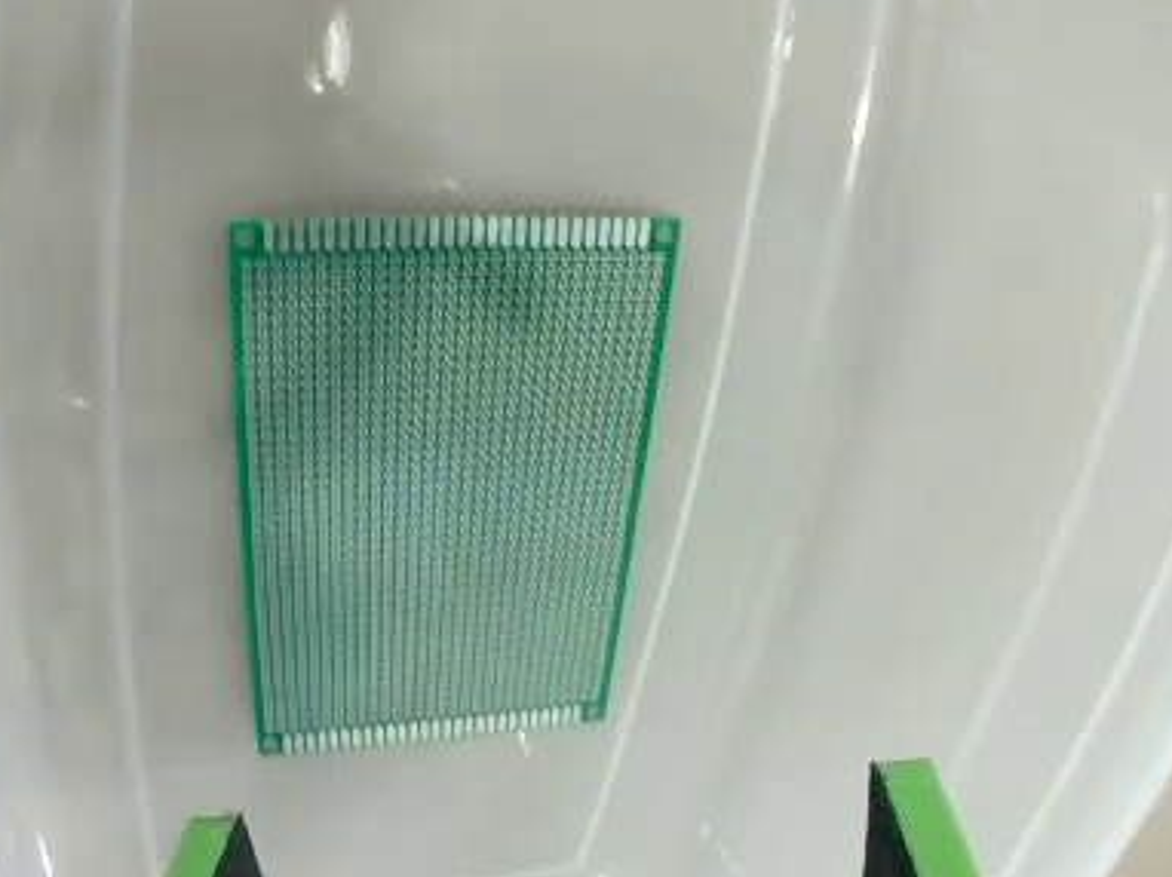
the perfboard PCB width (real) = 3.2 in
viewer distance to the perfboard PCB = 8.6 in
